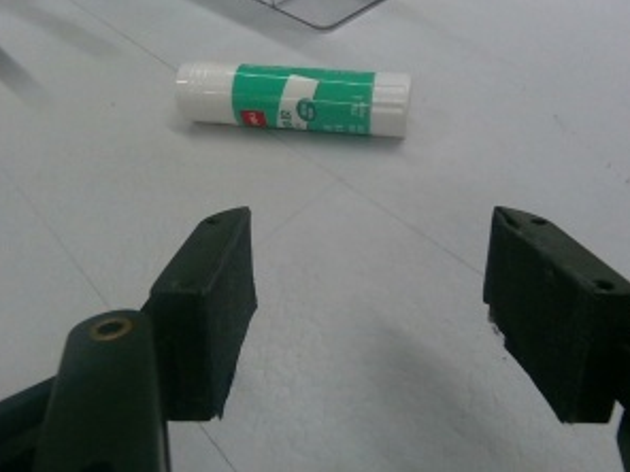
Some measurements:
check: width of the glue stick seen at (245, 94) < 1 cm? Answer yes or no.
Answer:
No.
